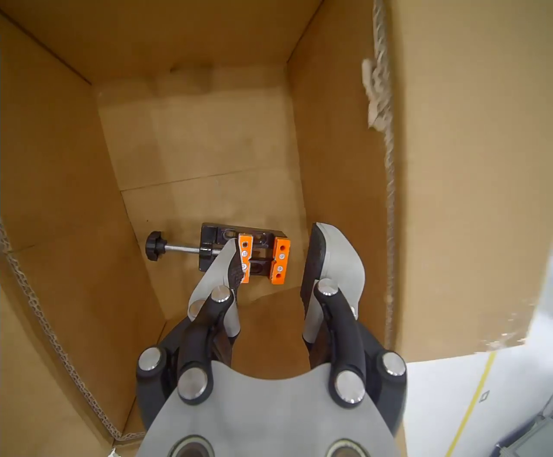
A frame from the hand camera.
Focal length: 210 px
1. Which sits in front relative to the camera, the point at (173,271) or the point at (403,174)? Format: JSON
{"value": "point at (403,174)"}
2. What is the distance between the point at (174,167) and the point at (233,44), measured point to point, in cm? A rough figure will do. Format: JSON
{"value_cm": 14}
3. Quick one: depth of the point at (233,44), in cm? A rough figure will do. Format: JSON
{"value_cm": 19}
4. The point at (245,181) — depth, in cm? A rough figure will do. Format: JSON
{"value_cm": 27}
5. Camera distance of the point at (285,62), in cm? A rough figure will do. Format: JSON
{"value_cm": 24}
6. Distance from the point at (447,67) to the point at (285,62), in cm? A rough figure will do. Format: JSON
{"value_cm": 19}
